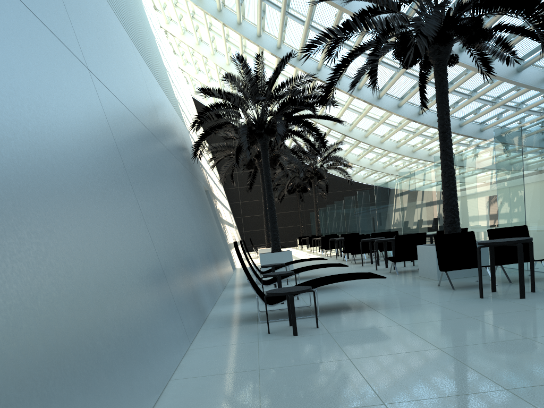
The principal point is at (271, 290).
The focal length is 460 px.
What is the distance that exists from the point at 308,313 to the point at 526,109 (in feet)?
49.8

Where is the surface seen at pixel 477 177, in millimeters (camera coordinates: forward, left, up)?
(10249, -4544, 2489)

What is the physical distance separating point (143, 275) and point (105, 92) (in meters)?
2.61

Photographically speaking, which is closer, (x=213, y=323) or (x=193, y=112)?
(x=213, y=323)

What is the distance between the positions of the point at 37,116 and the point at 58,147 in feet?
0.80

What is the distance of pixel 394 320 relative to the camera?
18.5ft

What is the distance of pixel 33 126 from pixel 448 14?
7744mm

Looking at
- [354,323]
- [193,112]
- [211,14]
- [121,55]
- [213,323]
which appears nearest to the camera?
[354,323]

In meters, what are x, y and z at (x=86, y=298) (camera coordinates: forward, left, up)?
(2.93, 1.17, -0.05)

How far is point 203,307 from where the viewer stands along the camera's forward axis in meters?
7.31

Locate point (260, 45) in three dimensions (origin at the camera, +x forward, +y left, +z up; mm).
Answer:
(19635, 507, 10354)

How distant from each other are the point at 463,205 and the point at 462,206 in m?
0.06

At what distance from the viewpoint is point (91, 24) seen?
20.2 feet

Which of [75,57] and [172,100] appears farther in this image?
[172,100]

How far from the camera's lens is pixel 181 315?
18.2 ft

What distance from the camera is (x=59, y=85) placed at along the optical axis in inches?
153

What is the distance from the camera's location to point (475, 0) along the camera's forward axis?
334 inches

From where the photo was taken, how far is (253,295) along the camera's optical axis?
9.62 meters

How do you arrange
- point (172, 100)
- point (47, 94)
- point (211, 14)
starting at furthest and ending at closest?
point (211, 14) → point (172, 100) → point (47, 94)

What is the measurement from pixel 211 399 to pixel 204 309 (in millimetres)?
3927

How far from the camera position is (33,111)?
311cm

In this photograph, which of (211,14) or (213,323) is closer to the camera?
(213,323)

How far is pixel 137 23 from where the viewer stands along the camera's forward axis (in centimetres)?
1277
